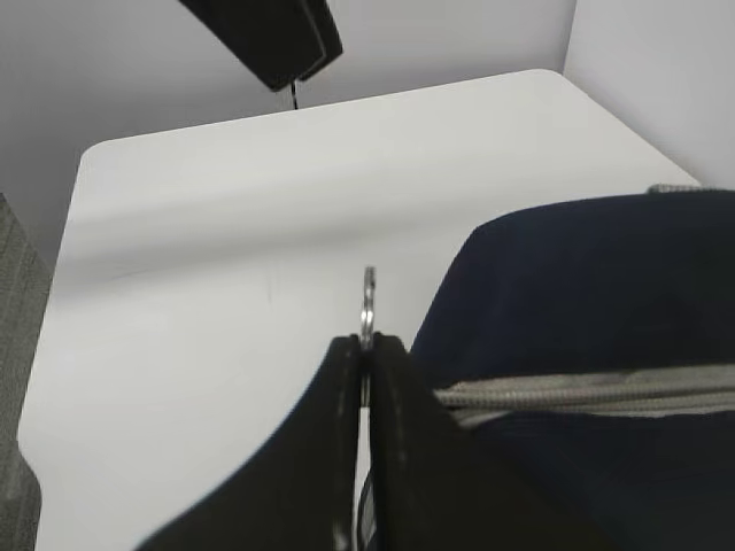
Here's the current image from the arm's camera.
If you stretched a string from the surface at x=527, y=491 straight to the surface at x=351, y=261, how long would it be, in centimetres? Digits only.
45.1

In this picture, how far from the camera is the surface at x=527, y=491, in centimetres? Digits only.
6.6

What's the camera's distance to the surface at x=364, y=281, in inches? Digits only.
19.4

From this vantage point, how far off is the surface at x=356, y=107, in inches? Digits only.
29.9

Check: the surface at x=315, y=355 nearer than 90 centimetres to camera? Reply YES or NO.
YES.

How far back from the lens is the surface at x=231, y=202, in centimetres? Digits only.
59.9

